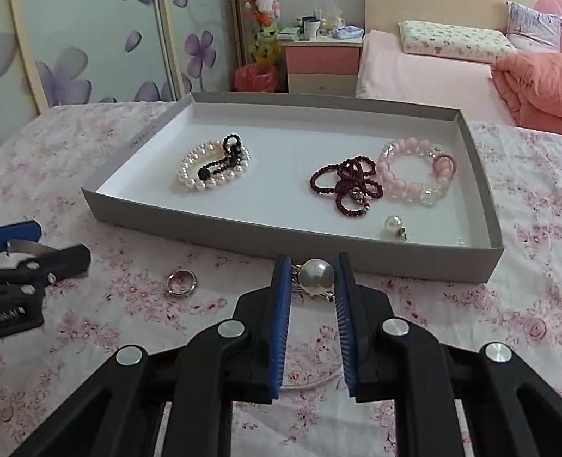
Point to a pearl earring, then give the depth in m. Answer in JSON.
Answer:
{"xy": [393, 226], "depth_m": 0.231}

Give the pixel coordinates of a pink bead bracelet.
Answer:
(415, 165)

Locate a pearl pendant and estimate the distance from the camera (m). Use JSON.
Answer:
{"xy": [316, 273], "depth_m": 0.130}

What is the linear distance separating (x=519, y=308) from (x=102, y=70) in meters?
1.40

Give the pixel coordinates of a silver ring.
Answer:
[181, 282]

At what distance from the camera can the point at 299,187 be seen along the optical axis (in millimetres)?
288

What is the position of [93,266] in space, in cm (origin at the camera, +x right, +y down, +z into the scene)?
(-15.1, 3.5, 24.1)

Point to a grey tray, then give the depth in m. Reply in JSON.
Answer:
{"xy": [291, 242], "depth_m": 0.212}

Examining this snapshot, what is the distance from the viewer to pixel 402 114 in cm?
33.2

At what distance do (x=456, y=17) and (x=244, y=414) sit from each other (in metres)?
2.22

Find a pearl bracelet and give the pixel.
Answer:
(210, 165)

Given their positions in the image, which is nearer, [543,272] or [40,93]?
[543,272]

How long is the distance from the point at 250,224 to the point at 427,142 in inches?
7.91

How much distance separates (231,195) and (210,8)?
188.7 centimetres

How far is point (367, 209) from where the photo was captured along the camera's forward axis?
10.10 inches

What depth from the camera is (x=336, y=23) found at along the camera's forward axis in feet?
5.74

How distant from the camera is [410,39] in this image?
142.8 centimetres

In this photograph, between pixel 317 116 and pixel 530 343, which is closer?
pixel 530 343

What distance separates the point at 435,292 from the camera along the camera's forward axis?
0.20 meters

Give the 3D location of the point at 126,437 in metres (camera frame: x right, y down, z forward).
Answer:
(-0.030, 0.041, 0.050)

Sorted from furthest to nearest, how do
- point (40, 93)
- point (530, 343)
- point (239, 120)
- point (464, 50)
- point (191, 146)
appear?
point (464, 50) → point (40, 93) → point (239, 120) → point (191, 146) → point (530, 343)

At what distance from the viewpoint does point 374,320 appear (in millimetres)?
83

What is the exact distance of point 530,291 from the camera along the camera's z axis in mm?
182
